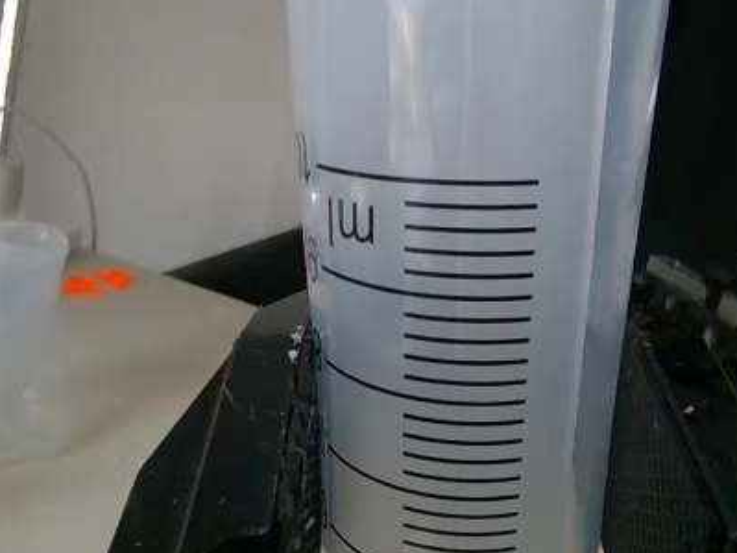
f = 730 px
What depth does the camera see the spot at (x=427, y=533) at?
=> About 7.7 cm from the camera.
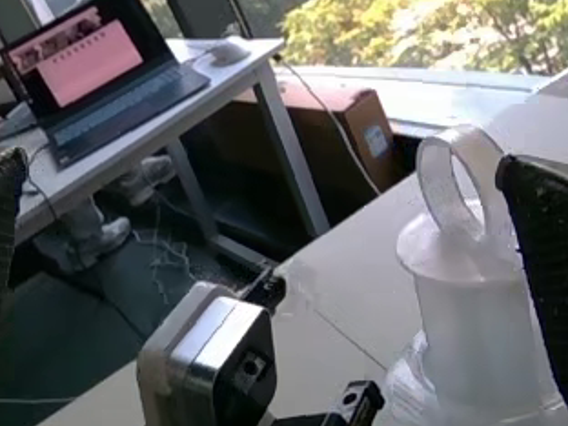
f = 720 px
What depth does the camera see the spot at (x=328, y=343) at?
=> About 61.8 cm from the camera.
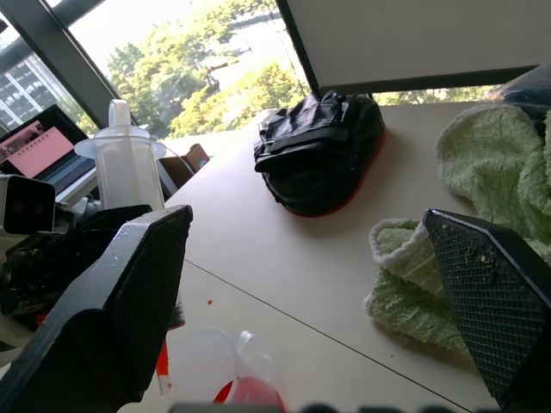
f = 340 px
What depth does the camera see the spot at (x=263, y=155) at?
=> About 47.9 cm from the camera.
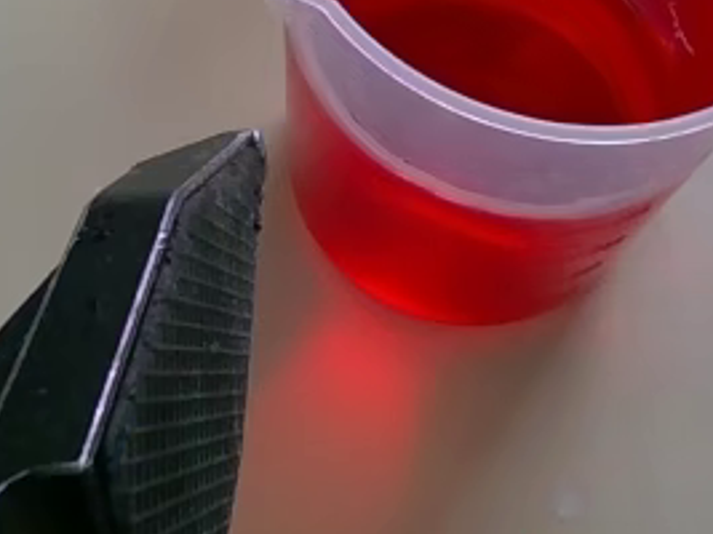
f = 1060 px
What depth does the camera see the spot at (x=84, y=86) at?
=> About 26.5 cm from the camera.
